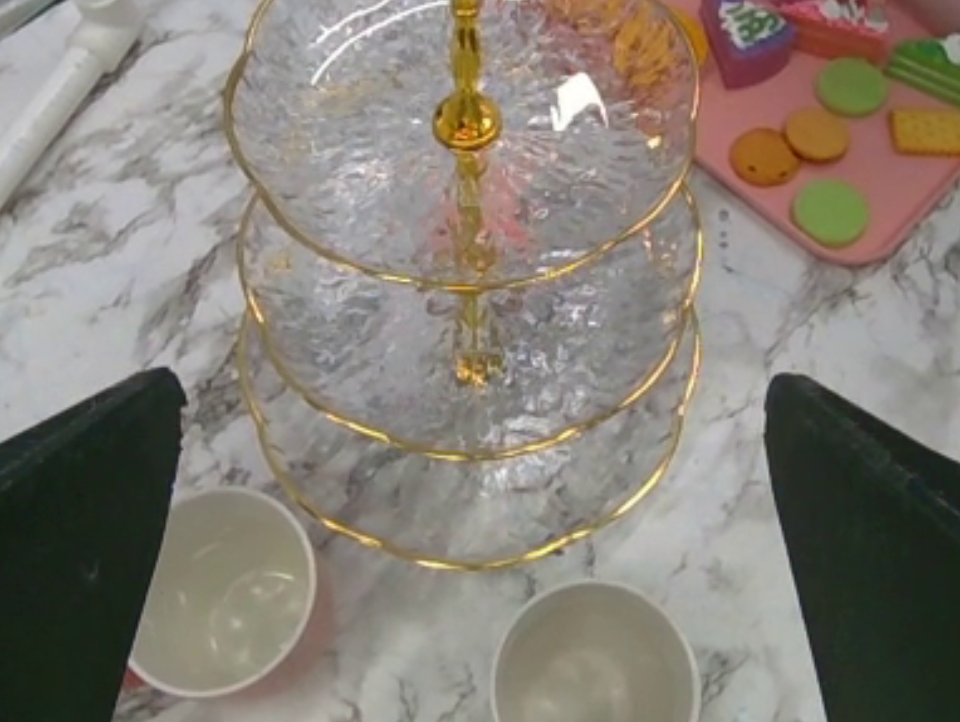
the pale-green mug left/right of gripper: right
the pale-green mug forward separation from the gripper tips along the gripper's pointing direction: 70 millimetres
